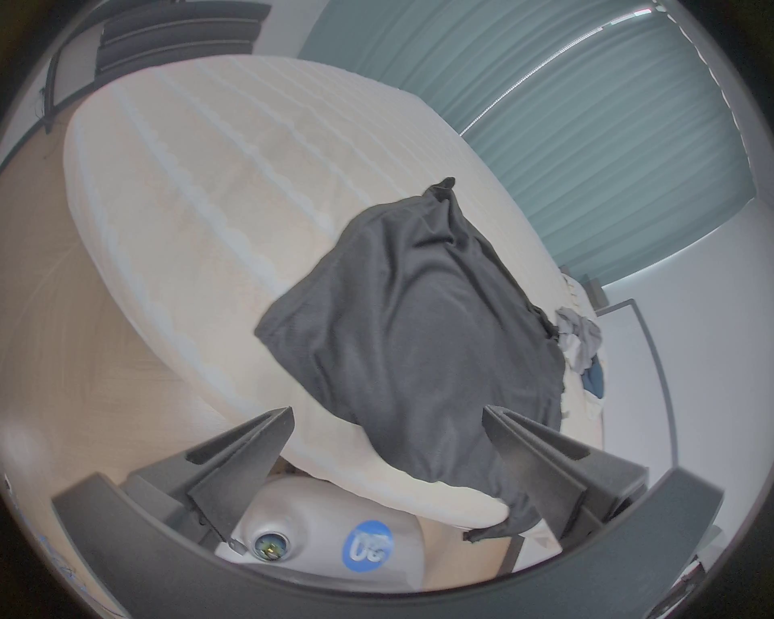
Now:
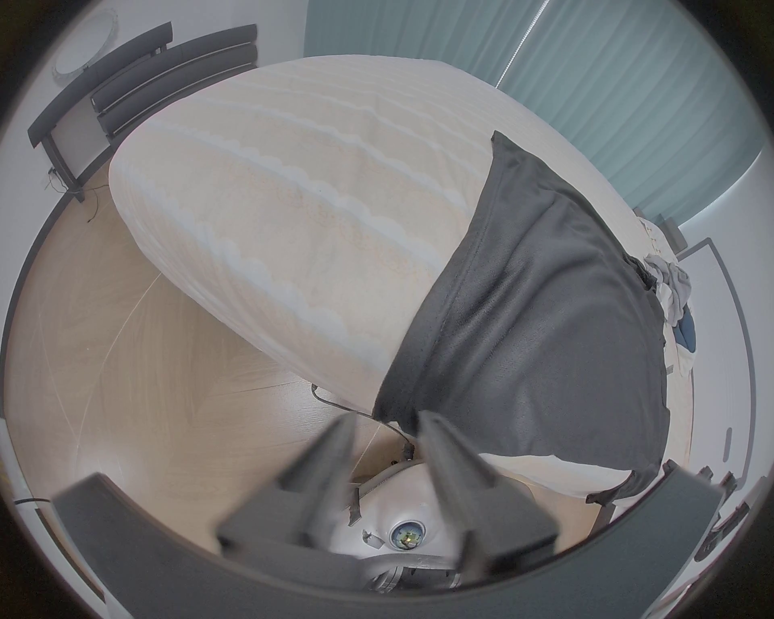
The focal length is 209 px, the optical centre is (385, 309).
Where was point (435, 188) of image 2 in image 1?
[307, 209]
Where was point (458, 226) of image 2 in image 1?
[312, 248]
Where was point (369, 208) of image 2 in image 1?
[228, 220]
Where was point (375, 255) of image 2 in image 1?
[213, 263]
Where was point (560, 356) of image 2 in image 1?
[392, 390]
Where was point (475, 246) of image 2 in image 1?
[318, 269]
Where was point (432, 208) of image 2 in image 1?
[292, 227]
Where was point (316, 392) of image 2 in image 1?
hidden
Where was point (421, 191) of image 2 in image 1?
[289, 210]
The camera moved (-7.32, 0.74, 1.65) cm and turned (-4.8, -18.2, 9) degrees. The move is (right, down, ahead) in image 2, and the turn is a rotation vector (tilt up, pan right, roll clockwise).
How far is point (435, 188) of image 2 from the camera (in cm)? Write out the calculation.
In image 1: (307, 209)
Lens distortion: too large to triangulate
Estimated depth ≈ 16.6 cm
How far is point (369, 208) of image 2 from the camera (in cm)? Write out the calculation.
In image 1: (228, 220)
Lens distortion: too large to triangulate
Estimated depth ≈ 13.9 cm
